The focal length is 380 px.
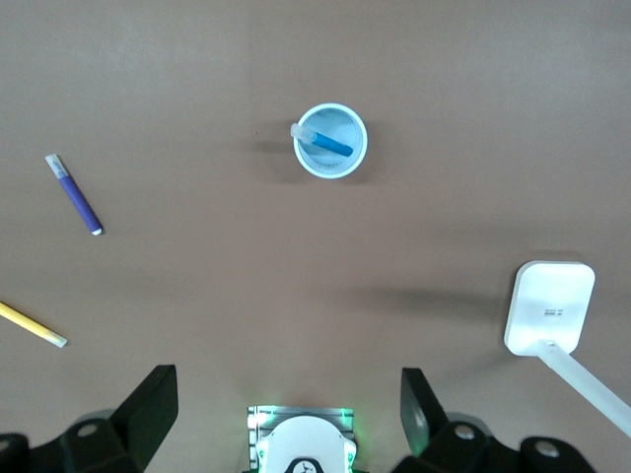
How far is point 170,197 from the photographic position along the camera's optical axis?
1.929ft

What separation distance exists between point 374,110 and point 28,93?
500 mm

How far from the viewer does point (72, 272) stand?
62.8 cm

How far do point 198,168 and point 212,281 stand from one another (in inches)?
7.23

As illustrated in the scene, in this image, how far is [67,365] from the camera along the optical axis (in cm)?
68.2

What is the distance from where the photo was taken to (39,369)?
68.5cm

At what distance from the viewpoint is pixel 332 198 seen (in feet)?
1.92

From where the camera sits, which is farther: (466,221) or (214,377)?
(214,377)

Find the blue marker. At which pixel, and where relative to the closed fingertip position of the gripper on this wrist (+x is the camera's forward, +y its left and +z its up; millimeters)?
(328,144), offset (337, -25, 183)

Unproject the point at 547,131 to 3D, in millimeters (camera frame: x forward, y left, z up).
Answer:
(550, -335, 155)

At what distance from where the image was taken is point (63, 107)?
21.72 inches

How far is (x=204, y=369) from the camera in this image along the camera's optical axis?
2.227 feet

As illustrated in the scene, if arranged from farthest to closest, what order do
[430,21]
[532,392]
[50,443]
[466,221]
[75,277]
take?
[532,392], [75,277], [466,221], [430,21], [50,443]

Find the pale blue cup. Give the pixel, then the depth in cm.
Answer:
(352, 167), 46.9 cm

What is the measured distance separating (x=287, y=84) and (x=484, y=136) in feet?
0.97

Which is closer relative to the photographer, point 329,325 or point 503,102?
point 503,102

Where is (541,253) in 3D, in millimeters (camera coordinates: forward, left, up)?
(605, -358, -25)

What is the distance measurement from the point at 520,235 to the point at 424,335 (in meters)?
0.23

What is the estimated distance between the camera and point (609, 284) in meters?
0.62
